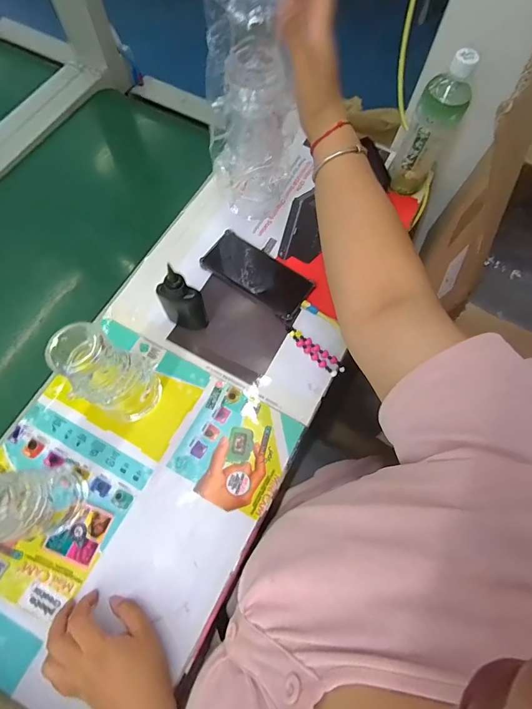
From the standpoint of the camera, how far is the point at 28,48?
2.954 ft

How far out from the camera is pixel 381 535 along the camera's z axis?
238 mm

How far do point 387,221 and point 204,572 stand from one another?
43.8cm

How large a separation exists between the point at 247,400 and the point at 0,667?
0.391 m

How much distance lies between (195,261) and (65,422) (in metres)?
0.291

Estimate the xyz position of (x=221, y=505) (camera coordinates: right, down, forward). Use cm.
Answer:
(-5.4, 18.7, 45.9)

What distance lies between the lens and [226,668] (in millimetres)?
282

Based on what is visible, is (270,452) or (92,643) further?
(270,452)

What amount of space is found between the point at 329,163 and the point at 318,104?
0.059m

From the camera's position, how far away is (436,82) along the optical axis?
1.653 feet

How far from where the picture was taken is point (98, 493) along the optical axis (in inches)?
18.02

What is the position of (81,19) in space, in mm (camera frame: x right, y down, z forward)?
(-322, -586, 650)

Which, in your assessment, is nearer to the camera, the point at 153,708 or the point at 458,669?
the point at 458,669

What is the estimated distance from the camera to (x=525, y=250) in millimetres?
614

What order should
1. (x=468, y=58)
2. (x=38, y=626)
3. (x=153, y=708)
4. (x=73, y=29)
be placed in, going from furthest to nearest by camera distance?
(x=73, y=29) → (x=468, y=58) → (x=38, y=626) → (x=153, y=708)

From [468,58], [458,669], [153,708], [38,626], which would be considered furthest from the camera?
[468,58]

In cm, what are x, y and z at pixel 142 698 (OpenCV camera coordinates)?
(-11.9, 33.2, 35.9)

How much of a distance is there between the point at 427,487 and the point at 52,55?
1.257 meters

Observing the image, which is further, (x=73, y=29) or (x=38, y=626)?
(x=73, y=29)

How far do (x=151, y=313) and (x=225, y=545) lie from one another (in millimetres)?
321

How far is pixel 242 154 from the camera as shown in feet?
1.728

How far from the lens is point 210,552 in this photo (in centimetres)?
44.2

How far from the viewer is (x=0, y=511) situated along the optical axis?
32.5 centimetres
